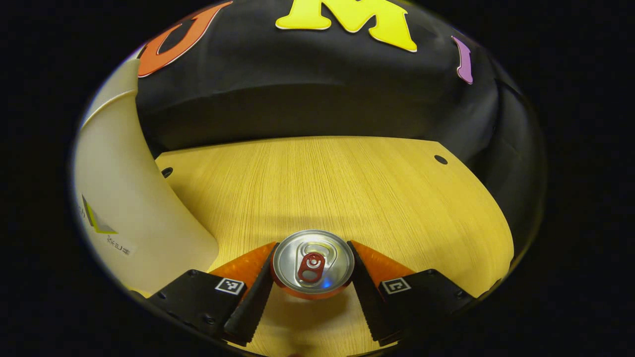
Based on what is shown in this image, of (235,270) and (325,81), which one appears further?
(325,81)

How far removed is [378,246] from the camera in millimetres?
197

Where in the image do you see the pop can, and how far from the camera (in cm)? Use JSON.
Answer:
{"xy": [313, 263], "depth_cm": 10.5}

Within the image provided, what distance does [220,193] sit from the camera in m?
0.253

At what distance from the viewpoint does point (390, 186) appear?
28.8cm

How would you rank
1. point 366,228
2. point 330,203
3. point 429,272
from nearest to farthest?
point 429,272 < point 366,228 < point 330,203

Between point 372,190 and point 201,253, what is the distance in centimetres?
29.4

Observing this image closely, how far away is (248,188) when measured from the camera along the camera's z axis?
0.267 metres

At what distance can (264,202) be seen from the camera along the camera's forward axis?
24.7 cm

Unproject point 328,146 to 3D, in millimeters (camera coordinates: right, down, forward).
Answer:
(28, -100, 376)

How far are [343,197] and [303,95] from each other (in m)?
0.247

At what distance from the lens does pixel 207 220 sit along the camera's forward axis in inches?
8.24

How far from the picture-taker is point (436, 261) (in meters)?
0.168

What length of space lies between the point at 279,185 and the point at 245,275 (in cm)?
20.7

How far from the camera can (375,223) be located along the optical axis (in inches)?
8.95

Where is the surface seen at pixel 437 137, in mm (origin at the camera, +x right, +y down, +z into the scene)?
(444, -190, 433)

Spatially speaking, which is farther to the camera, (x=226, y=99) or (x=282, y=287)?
(x=226, y=99)

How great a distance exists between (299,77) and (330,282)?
358 millimetres
